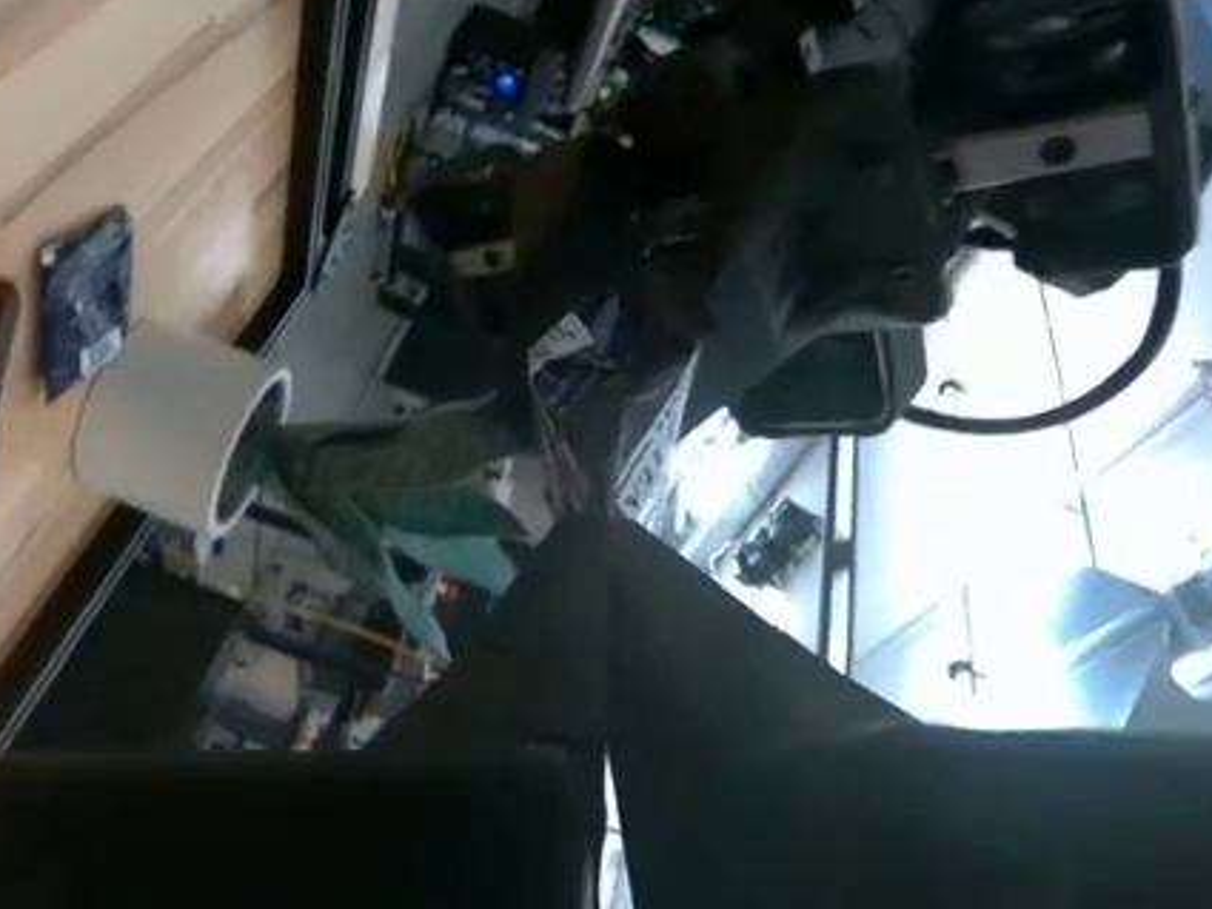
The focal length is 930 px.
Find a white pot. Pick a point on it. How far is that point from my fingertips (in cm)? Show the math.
Where the fingertips would meet: pixel (601, 560), depth ≈ 10.9 cm
White pot: pixel (183, 394), depth ≈ 45.0 cm
Ahead = object depth - fingertip depth = 45.0 - 10.9 = 34.1 cm
Right of the fingertips ≈ -17.0 cm
Down from the fingertips ≈ -2.3 cm
Straight-line distance = √(ahead² + right² + down²) = √(34.1² + (-17.0)² + (-2.3)²) = 38.2 cm
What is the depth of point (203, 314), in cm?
55.4
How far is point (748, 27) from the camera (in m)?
0.232
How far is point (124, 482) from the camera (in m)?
0.458
